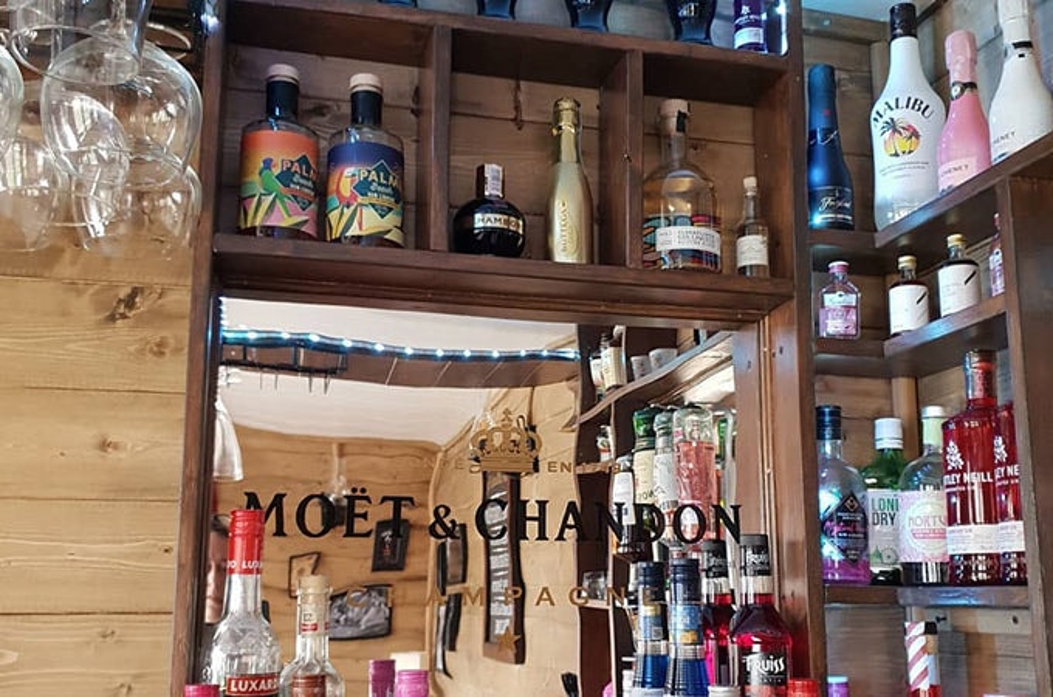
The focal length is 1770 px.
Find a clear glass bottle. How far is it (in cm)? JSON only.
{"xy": [925, 508], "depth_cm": 220.2}
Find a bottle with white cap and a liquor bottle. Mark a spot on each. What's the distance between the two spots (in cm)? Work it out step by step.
Bottle with white cap: pixel (279, 166), depth ≈ 209.4 cm
Liquor bottle: pixel (971, 477), depth ≈ 214.7 cm
Offset across the image ≈ 90.9 cm
Depth offset = 214.7 - 209.4 = 5.3 cm
Straight-line distance = √(offset across the image² + depth offset²) = √(90.9² + 5.3²) = 91.1 cm
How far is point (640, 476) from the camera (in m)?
2.284
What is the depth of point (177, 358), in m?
2.049
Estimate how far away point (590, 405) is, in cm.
230.5
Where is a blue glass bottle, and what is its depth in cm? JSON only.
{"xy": [826, 157], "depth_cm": 238.0}
